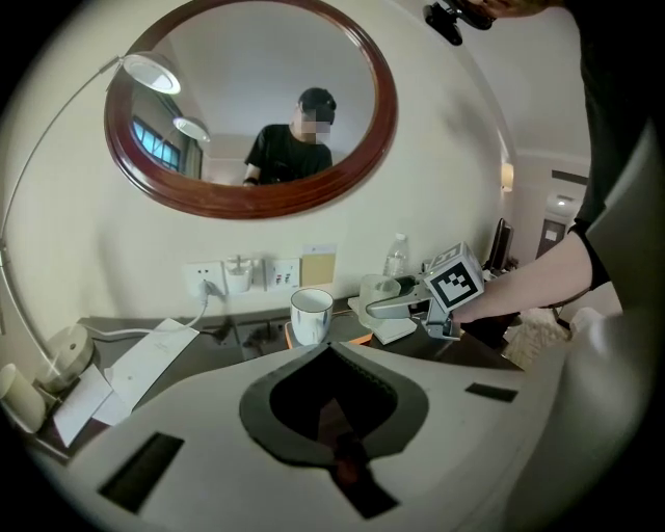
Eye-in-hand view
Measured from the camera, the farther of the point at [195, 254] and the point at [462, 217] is the point at [462, 217].
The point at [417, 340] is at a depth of 33.5 centimetres.
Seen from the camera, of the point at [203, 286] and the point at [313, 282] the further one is the point at [313, 282].
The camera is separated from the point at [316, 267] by 43.8 centimetres.
